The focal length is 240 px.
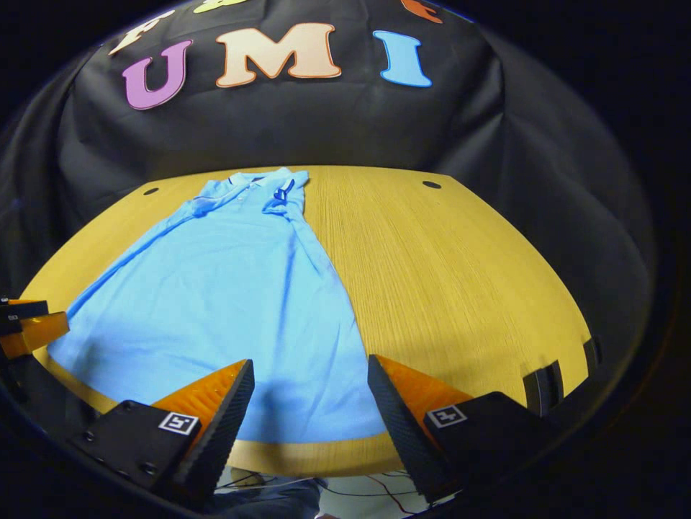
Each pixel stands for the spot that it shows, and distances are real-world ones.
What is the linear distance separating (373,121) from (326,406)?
740mm

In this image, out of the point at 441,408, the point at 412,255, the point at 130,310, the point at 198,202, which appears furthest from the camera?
the point at 198,202

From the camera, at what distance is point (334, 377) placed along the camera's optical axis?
0.555 feet

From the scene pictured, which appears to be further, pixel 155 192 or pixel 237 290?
pixel 155 192

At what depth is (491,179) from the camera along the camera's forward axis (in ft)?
2.494

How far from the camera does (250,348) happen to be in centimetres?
18.3

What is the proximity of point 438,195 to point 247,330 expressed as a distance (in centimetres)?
52.1

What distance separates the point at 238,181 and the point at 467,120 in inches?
31.44

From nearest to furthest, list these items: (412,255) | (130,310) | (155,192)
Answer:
(130,310) → (412,255) → (155,192)

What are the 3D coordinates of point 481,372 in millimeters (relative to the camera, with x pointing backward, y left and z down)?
(-174, -142, 122)

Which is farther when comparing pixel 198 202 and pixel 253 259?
pixel 198 202

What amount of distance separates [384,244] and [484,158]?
2.449ft

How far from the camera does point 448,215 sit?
430 mm

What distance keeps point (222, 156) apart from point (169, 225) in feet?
1.300

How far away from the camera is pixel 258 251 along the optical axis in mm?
294

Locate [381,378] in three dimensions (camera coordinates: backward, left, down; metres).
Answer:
(-0.116, -0.024, 0.077)

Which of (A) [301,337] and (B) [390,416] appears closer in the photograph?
(B) [390,416]

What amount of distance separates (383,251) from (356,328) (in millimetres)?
140

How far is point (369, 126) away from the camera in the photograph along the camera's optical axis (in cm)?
58.3

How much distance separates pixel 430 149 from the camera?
2.168 ft

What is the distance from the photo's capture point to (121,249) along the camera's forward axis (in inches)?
10.50

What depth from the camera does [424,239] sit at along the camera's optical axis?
13.63 inches

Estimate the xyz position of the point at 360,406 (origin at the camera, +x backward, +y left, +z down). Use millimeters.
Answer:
(-148, -18, 131)
